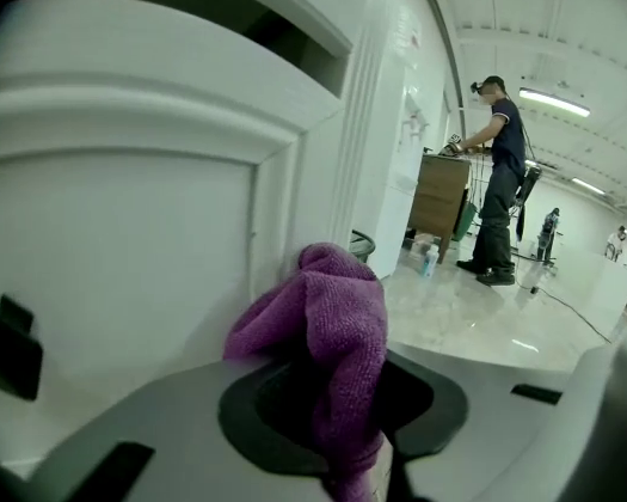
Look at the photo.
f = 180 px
The depth at the spot at pixel column 387, row 243 is twenty-six inches.
The depth at the spot at pixel column 409, row 291 is twenty-seven inches.
The depth at the spot at pixel column 297, row 318 is three inches.
The depth at the spot at pixel column 418, row 183 is forty-three inches.
The depth at the spot at pixel column 469, row 128 is one hundred eight inches.
The depth at the spot at pixel column 357, row 344 is three inches.
Between the spot at pixel column 418, row 183 and the spot at pixel column 409, row 291, the distance is thirty-three inches.
